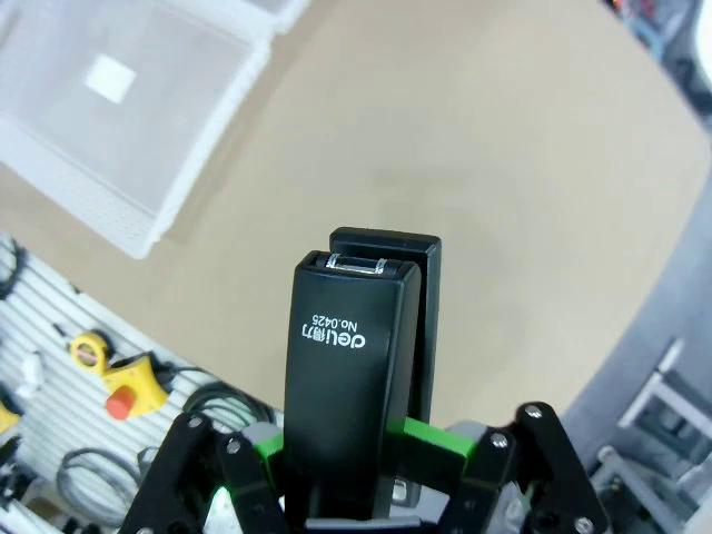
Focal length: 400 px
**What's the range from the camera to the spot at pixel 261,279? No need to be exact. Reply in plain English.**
Roughly 385 mm.

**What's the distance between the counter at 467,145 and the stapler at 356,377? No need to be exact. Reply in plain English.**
330 mm or so.

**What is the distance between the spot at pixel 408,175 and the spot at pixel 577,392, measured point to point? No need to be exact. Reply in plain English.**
Roughly 356 mm in a straight line.

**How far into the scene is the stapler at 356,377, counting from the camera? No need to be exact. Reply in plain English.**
Somewhere near 88 mm.

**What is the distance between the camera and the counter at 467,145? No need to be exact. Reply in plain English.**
Looks like 363 mm.

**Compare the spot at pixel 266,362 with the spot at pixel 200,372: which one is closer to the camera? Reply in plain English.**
The spot at pixel 266,362, it seems.

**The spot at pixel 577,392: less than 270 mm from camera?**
Nope.

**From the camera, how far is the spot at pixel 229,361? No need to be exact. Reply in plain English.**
It's 407 mm away.

